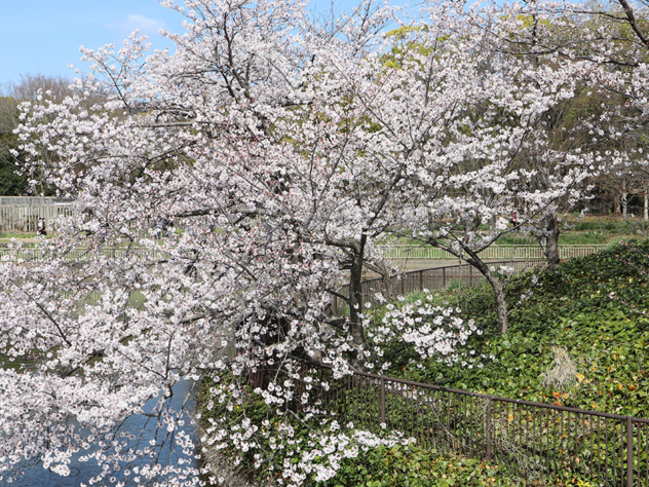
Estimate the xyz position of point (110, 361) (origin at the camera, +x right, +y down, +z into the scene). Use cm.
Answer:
(-296, 162, 889)

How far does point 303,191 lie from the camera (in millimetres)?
9296

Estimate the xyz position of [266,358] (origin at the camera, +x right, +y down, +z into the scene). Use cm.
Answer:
(-92, 181, 1031)

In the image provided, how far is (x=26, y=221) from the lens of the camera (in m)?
45.5

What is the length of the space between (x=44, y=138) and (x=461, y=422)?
7541mm

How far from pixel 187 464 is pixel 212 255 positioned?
5323 mm

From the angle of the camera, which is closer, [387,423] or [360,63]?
[387,423]

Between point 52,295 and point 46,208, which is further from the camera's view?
point 46,208

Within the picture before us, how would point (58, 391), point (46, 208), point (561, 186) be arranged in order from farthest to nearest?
1. point (46, 208)
2. point (561, 186)
3. point (58, 391)

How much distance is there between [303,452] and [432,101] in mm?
5864

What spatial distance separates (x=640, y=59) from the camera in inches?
522

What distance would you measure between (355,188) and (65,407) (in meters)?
5.93

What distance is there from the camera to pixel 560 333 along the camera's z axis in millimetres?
11672

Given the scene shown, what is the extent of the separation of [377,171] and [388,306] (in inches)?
95.1

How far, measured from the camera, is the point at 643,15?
16.3 meters

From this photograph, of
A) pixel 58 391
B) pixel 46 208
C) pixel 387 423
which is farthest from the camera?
pixel 46 208

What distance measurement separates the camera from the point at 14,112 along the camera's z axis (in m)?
57.3

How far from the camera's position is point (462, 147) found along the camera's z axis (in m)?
10.8

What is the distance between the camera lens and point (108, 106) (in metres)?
10.3

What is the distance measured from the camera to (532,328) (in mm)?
12159

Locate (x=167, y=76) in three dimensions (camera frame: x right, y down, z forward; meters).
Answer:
(-2.73, -2.91, 11.10)

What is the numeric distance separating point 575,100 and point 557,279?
29.7 feet
